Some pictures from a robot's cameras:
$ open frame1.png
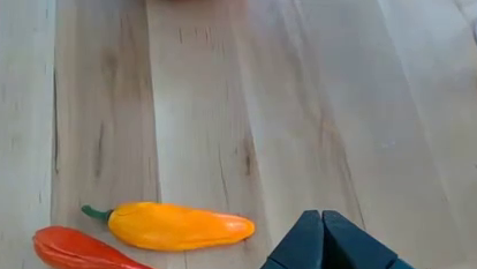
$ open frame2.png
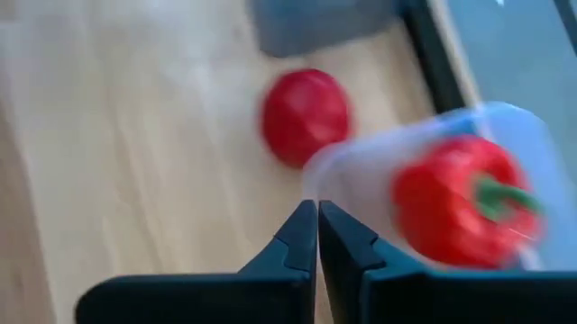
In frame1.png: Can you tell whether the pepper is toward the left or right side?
left
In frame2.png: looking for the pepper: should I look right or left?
right
